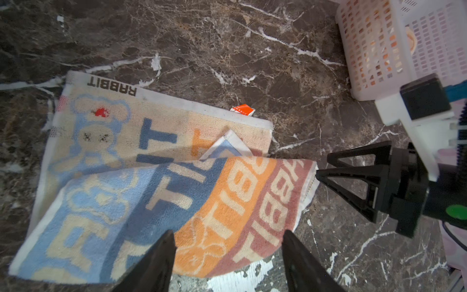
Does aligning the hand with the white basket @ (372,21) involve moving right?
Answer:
yes
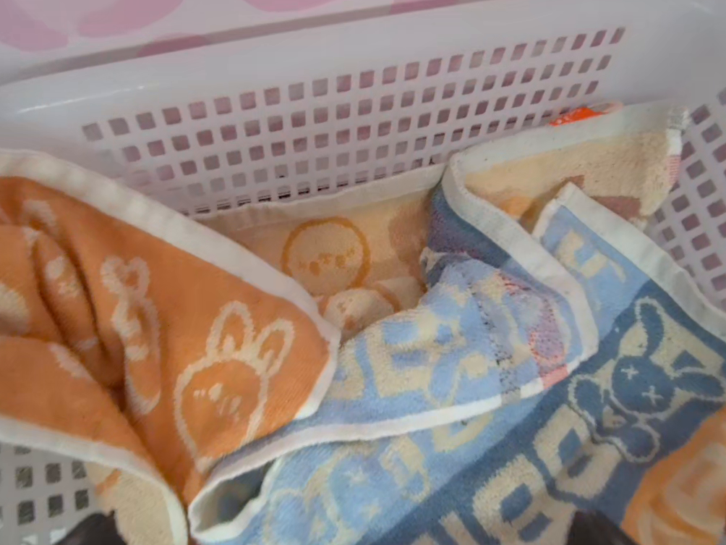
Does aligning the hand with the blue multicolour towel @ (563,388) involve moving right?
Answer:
yes
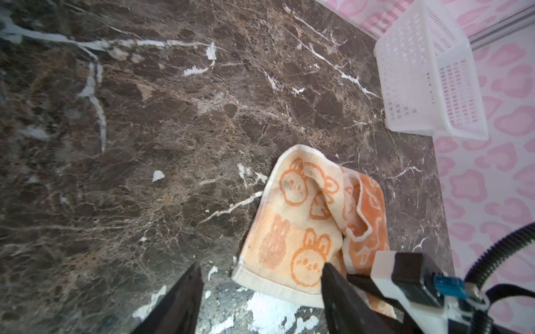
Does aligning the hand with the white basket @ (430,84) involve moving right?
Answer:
yes
